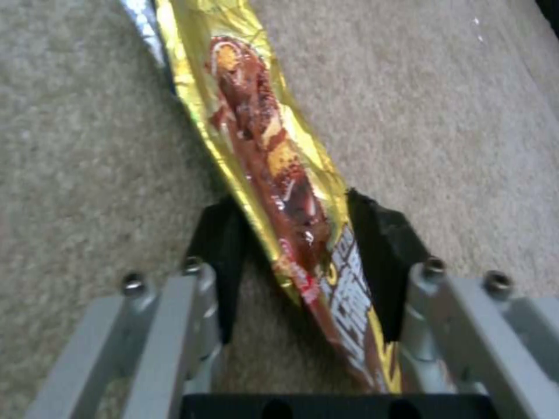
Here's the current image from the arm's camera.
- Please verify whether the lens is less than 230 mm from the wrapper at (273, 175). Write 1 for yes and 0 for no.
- 1
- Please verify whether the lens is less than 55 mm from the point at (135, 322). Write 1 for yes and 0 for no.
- 0
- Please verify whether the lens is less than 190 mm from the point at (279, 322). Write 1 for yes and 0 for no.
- 1
